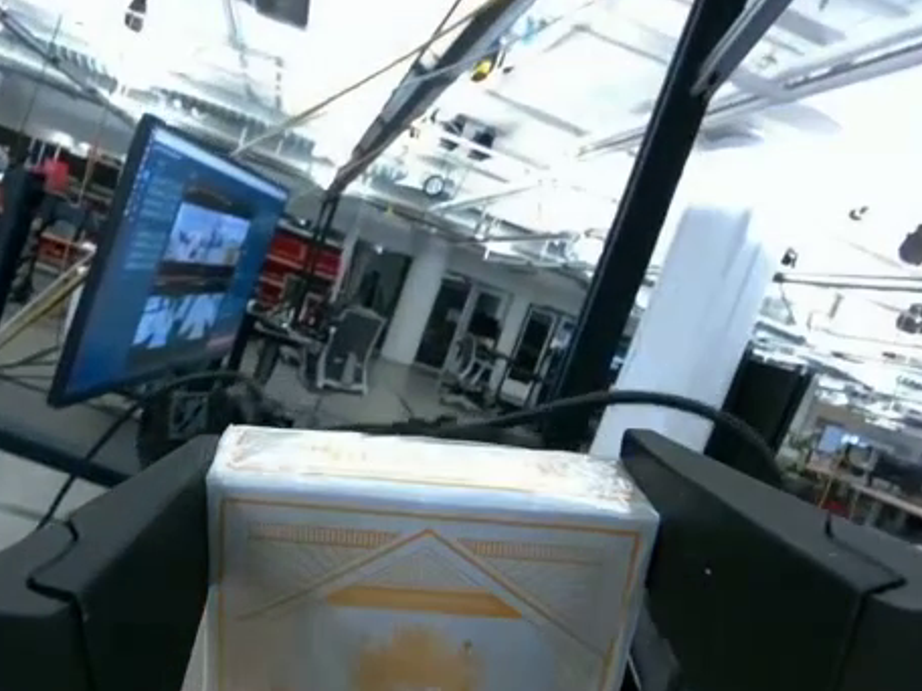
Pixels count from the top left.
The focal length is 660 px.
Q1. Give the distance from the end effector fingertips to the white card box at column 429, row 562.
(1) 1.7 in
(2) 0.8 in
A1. (2)

